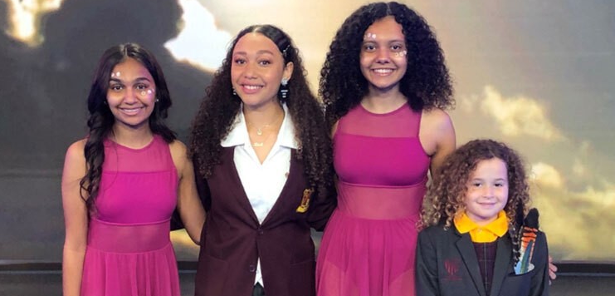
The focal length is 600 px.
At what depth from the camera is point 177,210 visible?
1.97 metres

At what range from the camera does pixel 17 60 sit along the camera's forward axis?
3.72 meters

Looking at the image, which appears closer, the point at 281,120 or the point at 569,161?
the point at 281,120

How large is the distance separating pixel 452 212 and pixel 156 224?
0.89 m

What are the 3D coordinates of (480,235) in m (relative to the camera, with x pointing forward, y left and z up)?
(1.74, -0.50, -0.25)

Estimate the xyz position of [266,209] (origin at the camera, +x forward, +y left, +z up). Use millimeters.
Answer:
(1786, 122, -182)

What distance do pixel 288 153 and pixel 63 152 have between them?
2.42m

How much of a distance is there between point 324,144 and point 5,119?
2717mm

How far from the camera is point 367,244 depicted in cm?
182

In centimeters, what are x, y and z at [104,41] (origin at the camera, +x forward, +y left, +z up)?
(366, 125, 65)

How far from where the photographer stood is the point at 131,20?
3636 mm

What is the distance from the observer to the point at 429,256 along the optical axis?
175 centimetres

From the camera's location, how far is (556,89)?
3.59 metres

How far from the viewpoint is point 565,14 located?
140 inches

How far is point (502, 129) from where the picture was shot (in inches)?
143

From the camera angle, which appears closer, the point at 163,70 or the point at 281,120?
the point at 281,120

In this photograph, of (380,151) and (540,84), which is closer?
(380,151)

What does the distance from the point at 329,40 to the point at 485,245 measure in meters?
2.16

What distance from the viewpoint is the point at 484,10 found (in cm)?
359

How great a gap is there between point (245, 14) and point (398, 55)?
1.94 meters

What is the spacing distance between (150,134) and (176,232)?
2.04 m
